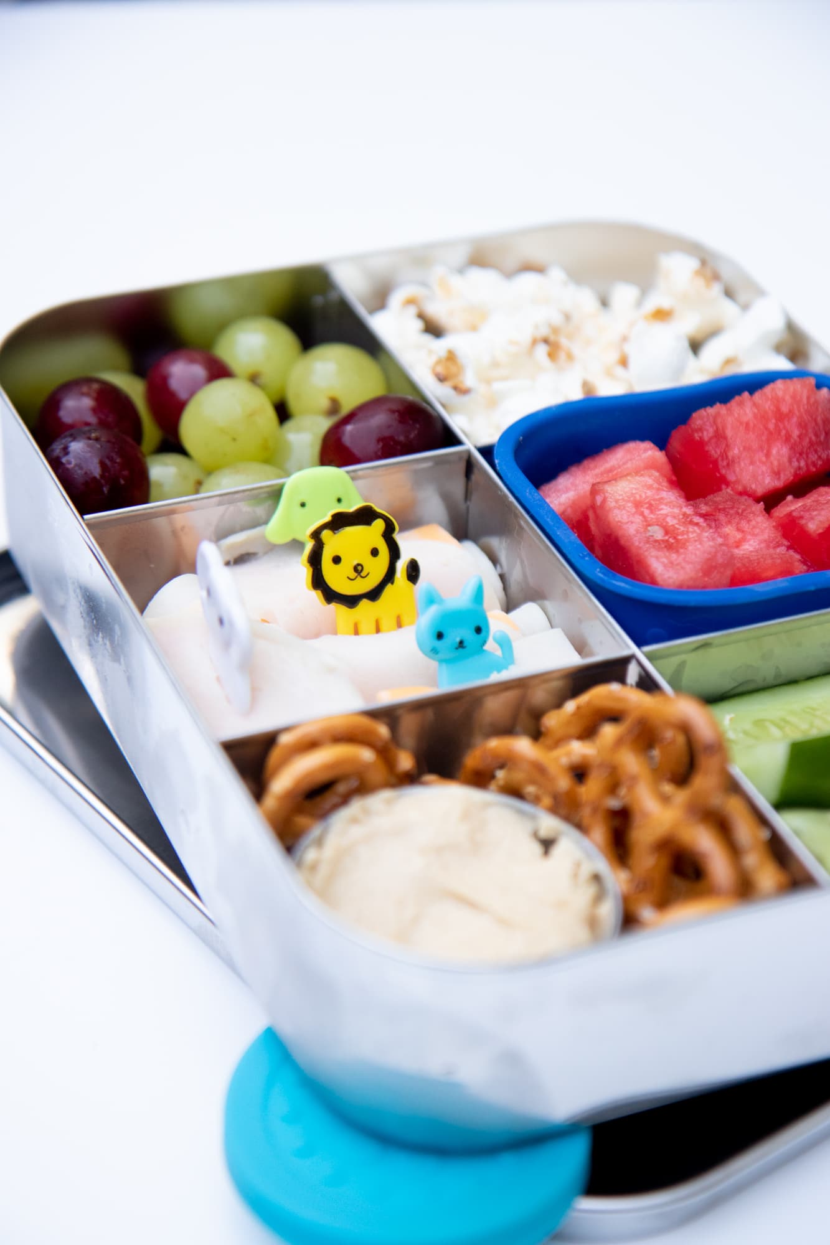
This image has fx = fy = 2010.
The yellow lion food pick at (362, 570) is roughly 0.015 m across.
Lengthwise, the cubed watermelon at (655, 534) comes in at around 0.028 m.
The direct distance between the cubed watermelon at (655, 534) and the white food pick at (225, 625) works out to 0.081 m.
